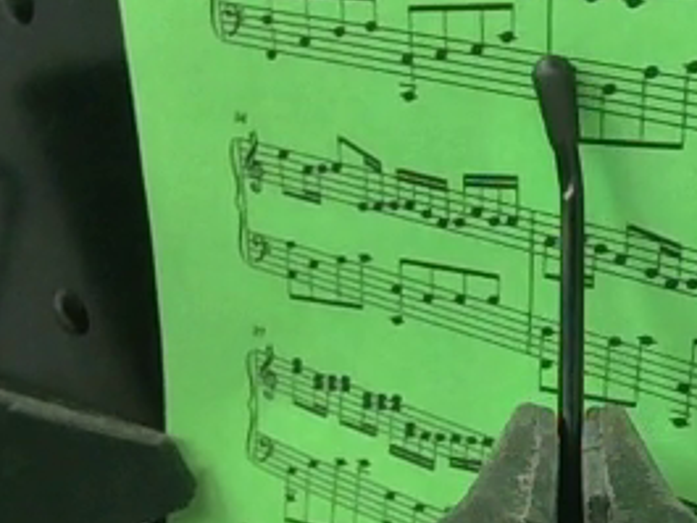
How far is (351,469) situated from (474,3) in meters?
0.09

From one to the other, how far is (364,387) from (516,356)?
0.04 m

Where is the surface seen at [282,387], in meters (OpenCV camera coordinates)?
(-0.011, 0.023, 0.216)

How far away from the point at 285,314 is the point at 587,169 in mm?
72

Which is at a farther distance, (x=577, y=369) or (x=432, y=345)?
(x=432, y=345)

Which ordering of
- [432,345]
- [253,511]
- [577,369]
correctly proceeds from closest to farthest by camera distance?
[577,369] → [432,345] → [253,511]

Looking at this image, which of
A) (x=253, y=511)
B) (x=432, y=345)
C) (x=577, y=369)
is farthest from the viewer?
(x=253, y=511)

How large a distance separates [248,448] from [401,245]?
61 millimetres

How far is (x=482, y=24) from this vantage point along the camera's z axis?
16.1 cm

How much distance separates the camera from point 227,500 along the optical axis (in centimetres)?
23.4

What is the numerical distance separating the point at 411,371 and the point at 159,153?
63 millimetres

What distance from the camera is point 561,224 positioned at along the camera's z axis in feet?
0.50

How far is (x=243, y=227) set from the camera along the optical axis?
0.21 metres

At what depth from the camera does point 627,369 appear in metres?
0.16

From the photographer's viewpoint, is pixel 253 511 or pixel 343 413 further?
pixel 253 511

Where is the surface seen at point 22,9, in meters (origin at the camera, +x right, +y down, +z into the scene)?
(-0.059, -0.047, 0.232)

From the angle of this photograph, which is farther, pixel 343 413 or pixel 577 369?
pixel 343 413

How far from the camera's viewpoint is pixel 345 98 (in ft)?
0.60

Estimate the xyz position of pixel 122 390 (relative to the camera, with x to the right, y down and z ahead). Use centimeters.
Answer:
(-4.6, 2.7, 25.3)

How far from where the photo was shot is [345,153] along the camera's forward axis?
18.7cm

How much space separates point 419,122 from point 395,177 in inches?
0.42

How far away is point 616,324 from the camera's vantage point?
162mm

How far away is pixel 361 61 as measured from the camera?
0.18 meters
